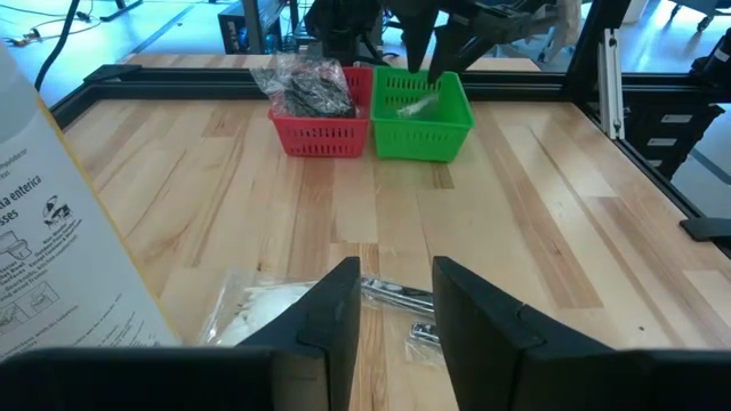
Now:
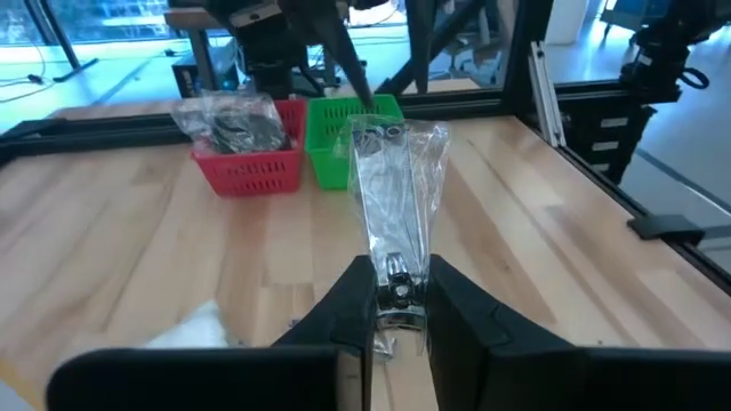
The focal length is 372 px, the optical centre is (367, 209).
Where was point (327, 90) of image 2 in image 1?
[385, 58]
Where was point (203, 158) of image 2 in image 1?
[279, 118]
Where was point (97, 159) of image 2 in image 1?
[171, 108]
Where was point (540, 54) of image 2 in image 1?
[613, 42]
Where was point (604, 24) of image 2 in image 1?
[673, 4]
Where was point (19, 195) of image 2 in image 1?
[108, 136]
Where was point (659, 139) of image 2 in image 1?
[715, 140]
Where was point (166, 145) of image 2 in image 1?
[233, 100]
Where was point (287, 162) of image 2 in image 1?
[355, 129]
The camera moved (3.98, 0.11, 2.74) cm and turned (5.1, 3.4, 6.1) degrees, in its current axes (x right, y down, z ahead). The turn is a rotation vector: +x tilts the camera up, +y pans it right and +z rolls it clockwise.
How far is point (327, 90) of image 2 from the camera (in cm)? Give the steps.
Match in image 1: (385, 58)
Lens distortion: small
Corrected for the turn = (385, 58) rotated by (-5.1, -3.4, -6.1) degrees = (349, 95)
Shift in x = 349 - 327 = 22 px
Pixels from centre = 349 - 367 = -18 px
Depth = (focal length · move right - pixels from centre · move ahead) / shift = (372 · 3.98 - (-18) · 2.74) / 22 = (1480.56 - (-49.32)) / 22 = 1529.88 / 22 = 69.5 cm
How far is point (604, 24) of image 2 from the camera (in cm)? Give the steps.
Match in image 1: (673, 4)
Lens distortion: small
Corrected for the turn = (673, 4) rotated by (-5.1, -3.4, -6.1) degrees = (606, 26)
Shift in x = 606 - 604 = 2 px, too small to triangulate
Depth ≈ 375.8 cm
